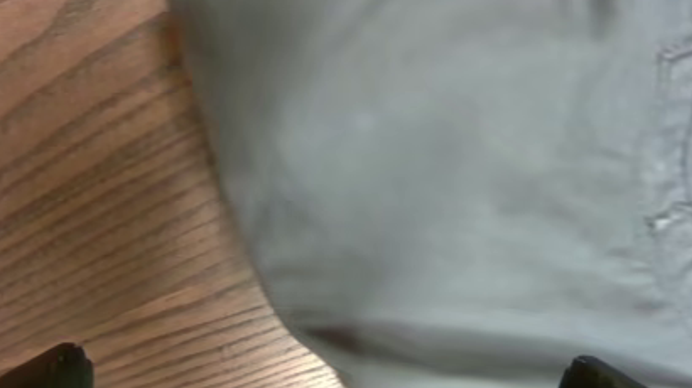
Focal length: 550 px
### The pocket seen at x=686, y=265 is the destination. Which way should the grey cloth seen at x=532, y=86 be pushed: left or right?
right

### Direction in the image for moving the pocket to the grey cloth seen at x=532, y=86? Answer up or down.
up

